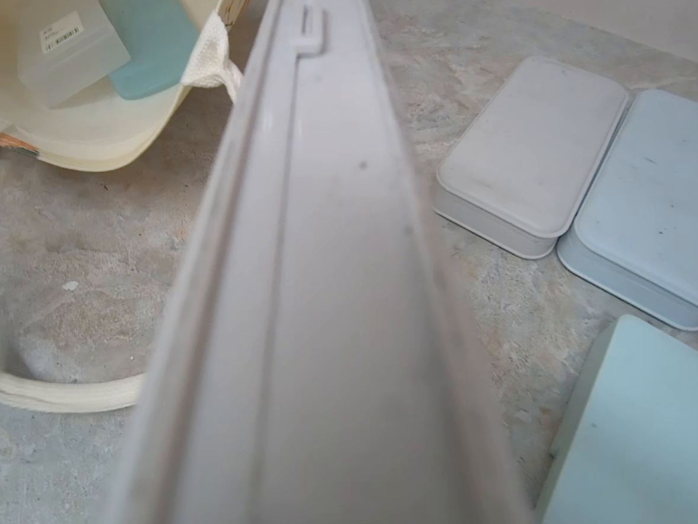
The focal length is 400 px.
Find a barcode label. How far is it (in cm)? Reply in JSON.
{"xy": [64, 30], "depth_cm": 27.5}
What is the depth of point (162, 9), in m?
0.311
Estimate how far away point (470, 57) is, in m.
0.418
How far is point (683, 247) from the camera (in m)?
0.239
